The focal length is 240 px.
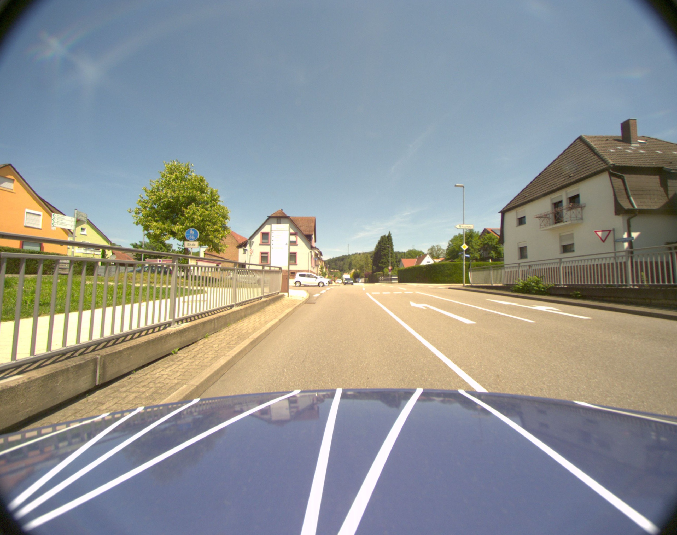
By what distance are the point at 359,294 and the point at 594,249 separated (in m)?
14.6

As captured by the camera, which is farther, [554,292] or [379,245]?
[379,245]

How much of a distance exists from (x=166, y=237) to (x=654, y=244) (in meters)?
29.5

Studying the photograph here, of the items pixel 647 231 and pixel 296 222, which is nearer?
pixel 647 231

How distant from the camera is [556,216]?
1707 cm

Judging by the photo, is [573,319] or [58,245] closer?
[573,319]

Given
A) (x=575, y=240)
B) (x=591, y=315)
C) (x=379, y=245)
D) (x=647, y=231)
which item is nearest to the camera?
(x=591, y=315)

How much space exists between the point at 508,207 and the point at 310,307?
20.8m

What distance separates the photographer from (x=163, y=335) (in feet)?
13.2

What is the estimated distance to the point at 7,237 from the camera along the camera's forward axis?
20.2 metres

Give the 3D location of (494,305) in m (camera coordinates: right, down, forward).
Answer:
(6.66, 1.51, 10.27)

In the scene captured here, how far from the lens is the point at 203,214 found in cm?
1450

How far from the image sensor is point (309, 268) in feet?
110

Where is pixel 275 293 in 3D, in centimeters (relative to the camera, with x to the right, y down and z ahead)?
(-289, 106, 1071)

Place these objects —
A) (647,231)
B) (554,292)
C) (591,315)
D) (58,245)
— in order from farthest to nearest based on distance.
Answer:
(58,245) → (647,231) → (554,292) → (591,315)

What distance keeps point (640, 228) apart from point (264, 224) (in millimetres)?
34483

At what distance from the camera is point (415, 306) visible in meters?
10.4

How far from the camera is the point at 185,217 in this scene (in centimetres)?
1437

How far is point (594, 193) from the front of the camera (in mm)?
14438

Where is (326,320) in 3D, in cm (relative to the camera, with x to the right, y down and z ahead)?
(-46, 168, 799)

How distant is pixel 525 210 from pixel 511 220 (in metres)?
1.52

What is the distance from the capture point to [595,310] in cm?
814

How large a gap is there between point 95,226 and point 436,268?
58.4m
